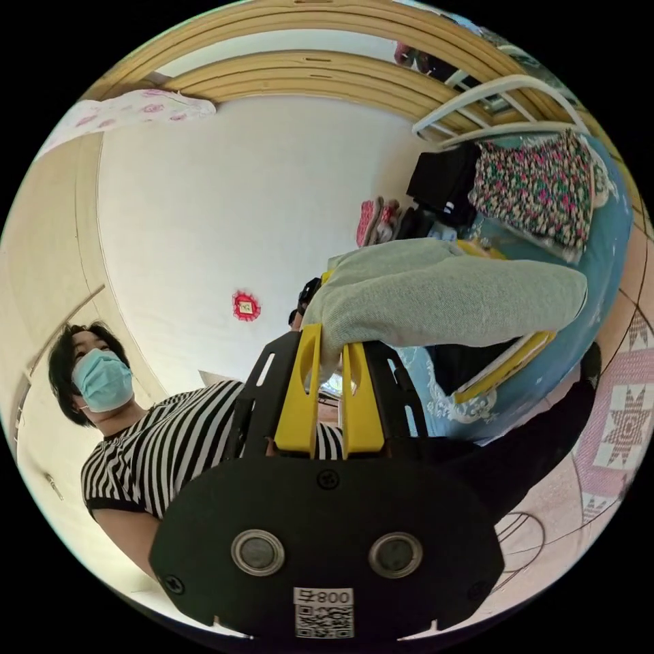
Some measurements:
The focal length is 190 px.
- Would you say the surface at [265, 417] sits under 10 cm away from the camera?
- yes
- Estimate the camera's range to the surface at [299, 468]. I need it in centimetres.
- 5 cm
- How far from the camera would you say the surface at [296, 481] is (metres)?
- 0.04 m
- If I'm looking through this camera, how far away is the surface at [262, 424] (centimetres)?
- 6 cm
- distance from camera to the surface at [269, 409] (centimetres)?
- 7 cm
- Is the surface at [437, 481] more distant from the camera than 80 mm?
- no
